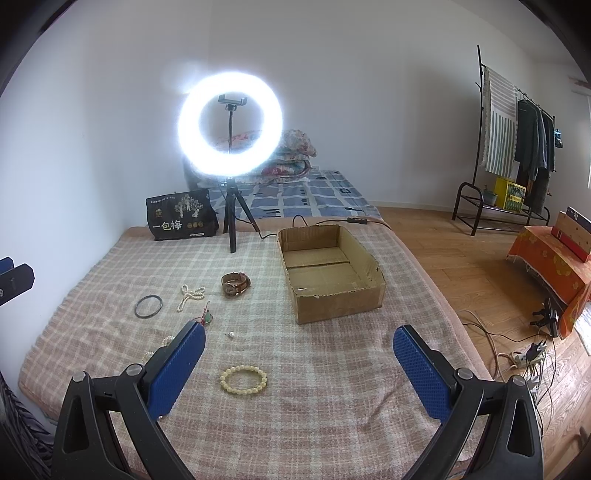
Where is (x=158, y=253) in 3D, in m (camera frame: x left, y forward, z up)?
(0.420, 0.599, 0.012)

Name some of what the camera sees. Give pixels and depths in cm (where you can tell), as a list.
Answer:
- open cardboard box (328, 273): 50.5 cm
- power strip (528, 354)

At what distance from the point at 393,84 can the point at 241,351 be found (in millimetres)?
2038

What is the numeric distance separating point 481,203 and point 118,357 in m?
2.142

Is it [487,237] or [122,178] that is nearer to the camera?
[122,178]

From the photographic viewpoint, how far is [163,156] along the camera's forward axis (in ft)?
3.082

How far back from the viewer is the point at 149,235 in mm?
705

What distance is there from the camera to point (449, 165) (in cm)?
167.0

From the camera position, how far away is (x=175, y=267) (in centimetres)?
53.5

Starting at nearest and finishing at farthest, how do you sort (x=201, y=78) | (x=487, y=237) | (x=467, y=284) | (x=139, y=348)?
(x=139, y=348) < (x=467, y=284) < (x=201, y=78) < (x=487, y=237)

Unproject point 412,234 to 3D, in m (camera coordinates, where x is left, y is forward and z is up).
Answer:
(-0.814, 1.452, 0.160)

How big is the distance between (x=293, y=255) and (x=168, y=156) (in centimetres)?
96.2

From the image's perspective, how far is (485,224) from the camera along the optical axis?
1.653 metres

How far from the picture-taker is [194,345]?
0.295ft

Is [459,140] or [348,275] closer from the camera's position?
[348,275]

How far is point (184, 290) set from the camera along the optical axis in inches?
18.11

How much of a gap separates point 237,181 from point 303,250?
91.2cm

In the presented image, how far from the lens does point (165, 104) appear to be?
84.2 cm
